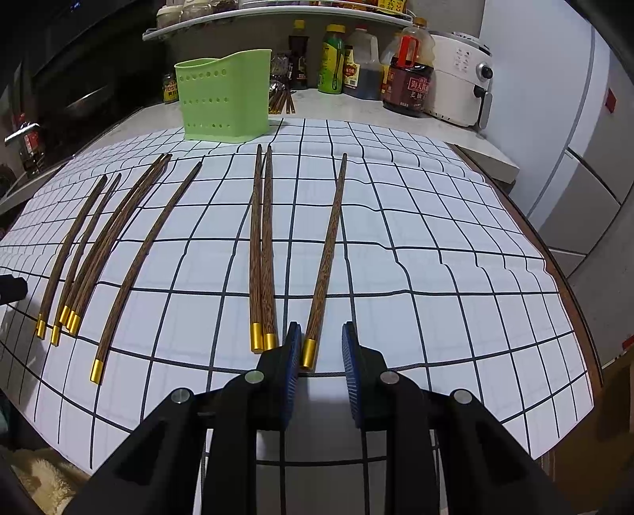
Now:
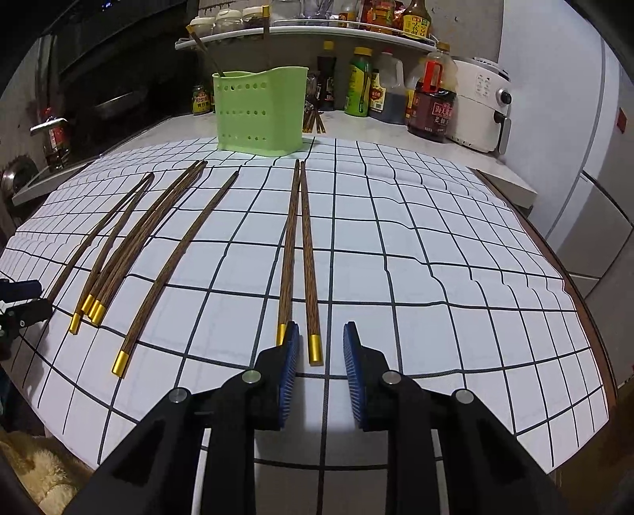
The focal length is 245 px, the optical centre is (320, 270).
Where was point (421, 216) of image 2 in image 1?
[389, 197]
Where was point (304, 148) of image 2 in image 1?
[271, 131]
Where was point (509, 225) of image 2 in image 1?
[487, 201]
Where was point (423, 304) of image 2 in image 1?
[384, 293]
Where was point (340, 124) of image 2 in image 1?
[312, 103]
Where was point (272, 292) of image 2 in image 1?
[229, 289]
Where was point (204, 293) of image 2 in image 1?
[166, 295]
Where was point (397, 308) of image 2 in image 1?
[356, 299]
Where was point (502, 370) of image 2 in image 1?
[472, 361]
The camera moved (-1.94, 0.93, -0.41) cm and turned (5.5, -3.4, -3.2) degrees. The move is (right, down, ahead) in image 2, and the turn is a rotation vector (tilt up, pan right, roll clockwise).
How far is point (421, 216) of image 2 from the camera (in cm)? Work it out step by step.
In image 1: (389, 197)
Lens distortion: too large to triangulate
Depth: about 23.2 cm
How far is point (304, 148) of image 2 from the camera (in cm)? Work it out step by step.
In image 1: (271, 131)
Lens distortion: too large to triangulate
Depth: about 36.1 cm
